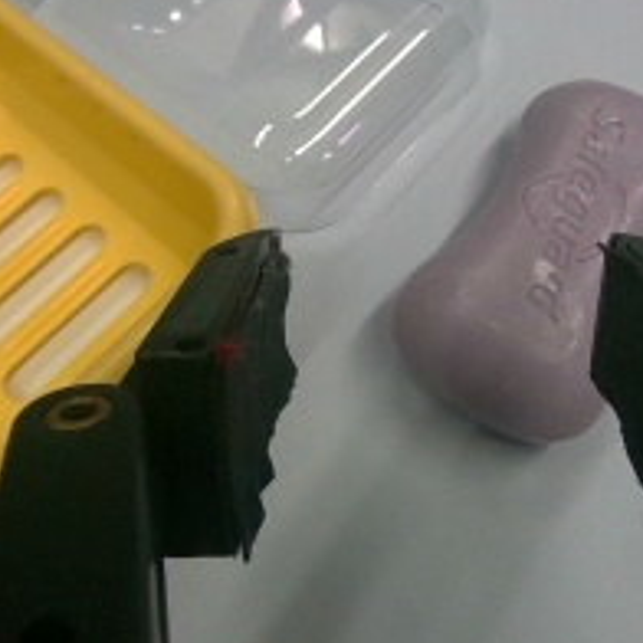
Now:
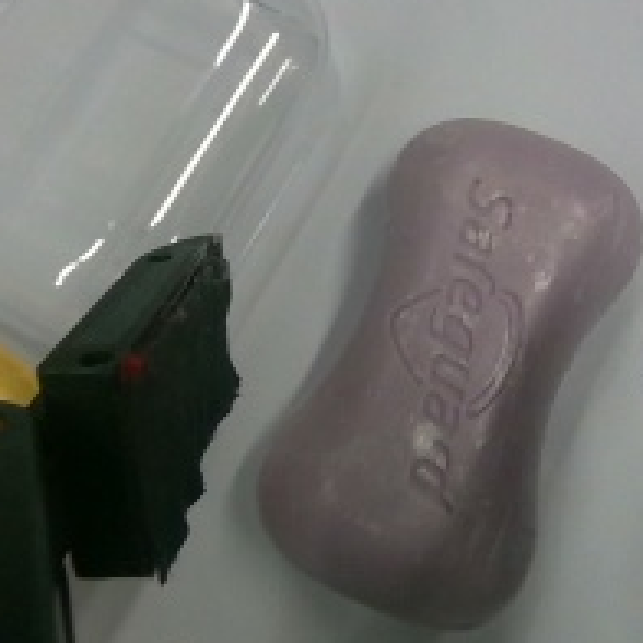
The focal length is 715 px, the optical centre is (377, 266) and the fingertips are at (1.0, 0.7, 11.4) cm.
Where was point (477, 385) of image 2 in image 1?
[586, 241]
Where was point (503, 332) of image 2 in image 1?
[610, 210]
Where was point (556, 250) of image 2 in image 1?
out of view
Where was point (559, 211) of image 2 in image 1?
out of view
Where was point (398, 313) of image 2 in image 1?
[530, 186]
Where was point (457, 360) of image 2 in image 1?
[572, 222]
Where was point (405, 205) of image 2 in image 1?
[539, 122]
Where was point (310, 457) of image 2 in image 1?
[451, 271]
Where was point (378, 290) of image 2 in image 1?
[517, 171]
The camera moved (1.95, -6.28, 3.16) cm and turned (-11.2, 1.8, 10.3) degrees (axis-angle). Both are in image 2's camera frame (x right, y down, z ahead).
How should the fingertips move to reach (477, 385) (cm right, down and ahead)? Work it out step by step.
Match in image 1: (586, 241)
Lens distortion: small
Without the rotation = (586, 241) rotated by (11.2, -1.8, -10.3) degrees = (547, 63)
Disparity in y = 63 - 385 = -322 px
Pixels from centre = 63 - 266 = -203 px
Depth = (focal length * move down - pixels from centre * move ahead) / disparity = (715 * (-6.28) - (-203) * 3.16) / (-322) = (-4490.2 - (-641.48)) / (-322) = -3848.72 / (-322) = 12.0 cm
Right of the camera = (x - centre x) * depth / focal length = (477 - 377) * 12.0 / 715 = 1.7 cm
Down from the camera = (y - centre y) * depth / focal length = (385 - 266) * 12.0 / 715 = 2.0 cm
Offset = (right, down, depth) - fingertips = (1.7, 2.0, 12.0) - (1.0, 0.7, 11.4) = (0.7, 1.3, 0.6) cm
Between the fingers? maybe
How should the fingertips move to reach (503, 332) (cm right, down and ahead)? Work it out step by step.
Match in image 1: (610, 210)
Lens distortion: small
Without the rotation = (610, 210) rotated by (11.2, -1.8, -10.3) degrees = (567, 26)
Disparity in y = 26 - 332 = -306 px
Pixels from centre = 26 - 266 = -240 px
Depth = (focal length * move down - pixels from centre * move ahead) / disparity = (715 * (-6.28) - (-240) * 3.16) / (-306) = (-4490.2 - (-758.4)) / (-306) = -3731.8 / (-306) = 12.2 cm
Right of the camera = (x - centre x) * depth / focal length = (503 - 377) * 12.2 / 715 = 2.1 cm
Down from the camera = (y - centre y) * depth / focal length = (332 - 266) * 12.2 / 715 = 1.1 cm
Offset = (right, down, depth) - fingertips = (2.1, 1.1, 12.2) - (1.0, 0.7, 11.4) = (1.1, 0.4, 0.8) cm
Between the fingers? maybe
